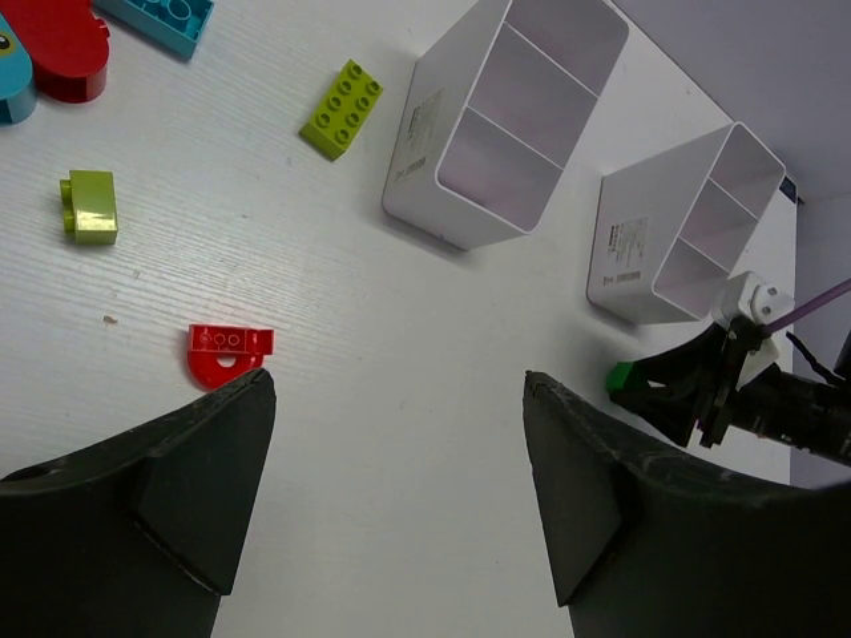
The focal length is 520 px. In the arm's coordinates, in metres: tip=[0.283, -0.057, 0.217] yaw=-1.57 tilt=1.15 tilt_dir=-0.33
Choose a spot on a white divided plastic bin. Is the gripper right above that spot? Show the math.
White divided plastic bin: pixel (503, 93)
Spot straight below the gripper: (213, 394)
Offset right in the picture ≈ 0.171 m
Offset up in the picture ≈ 0.218 m
Picture right, in the arm's axes = (cos(yaw), sin(yaw)) = (cos(-1.57), sin(-1.57)) = (0.001, -1.000)
Picture up, in the arm's axes = (-sin(yaw), cos(yaw)) = (1.000, 0.001)
Move = offset right · picture right + offset up · picture up = 0.171 · (0.001, -1.000) + 0.218 · (1.000, 0.001) = (0.218, -0.171) m
Target = tip + move = (0.283, -0.057) + (0.218, -0.171) = (0.501, -0.228) m
Length of the move = √(0.218² + (-0.171)²) = 0.277 m
Lined up (within 0.02 m)? 0.277 ≥ 0.02, so no
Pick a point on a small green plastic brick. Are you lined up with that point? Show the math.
Small green plastic brick: pixel (353, 96)
Spot straight below the gripper: (213, 394)
Offset right in the picture ≈ 0.075 m
Offset up in the picture ≈ 0.208 m
Picture right, in the arm's axes = (cos(yaw), sin(yaw)) = (cos(-1.57), sin(-1.57)) = (0.001, -1.000)
Picture up, in the arm's axes = (-sin(yaw), cos(yaw)) = (1.000, 0.001)
Move = offset right · picture right + offset up · picture up = 0.075 · (0.001, -1.000) + 0.208 · (1.000, 0.001) = (0.208, -0.075) m
Target = tip + move = (0.283, -0.057) + (0.208, -0.075) = (0.491, -0.132) m
Length of the move = √(0.208² + (-0.075)²) = 0.221 m
Lined up (within 0.02 m)? 0.221 ≥ 0.02, so no
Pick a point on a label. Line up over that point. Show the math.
Label: pixel (628, 235)
Spot straight below the gripper: (213, 394)
Offset right in the picture ≈ 0.355 m
Offset up in the picture ≈ 0.151 m
Picture right, in the arm's axes = (cos(yaw), sin(yaw)) = (cos(-1.57), sin(-1.57)) = (0.001, -1.000)
Picture up, in the arm's axes = (-sin(yaw), cos(yaw)) = (1.000, 0.001)
Move = offset right · picture right + offset up · picture up = 0.355 · (0.001, -1.000) + 0.151 · (1.000, 0.001) = (0.151, -0.355) m
Target = tip + move = (0.283, -0.057) + (0.151, -0.355) = (0.434, -0.412) m
Length of the move = √(0.151² + (-0.355)²) = 0.386 m
Lined up before the move (within 0.02 m)? 0.386 ≥ 0.02, so no
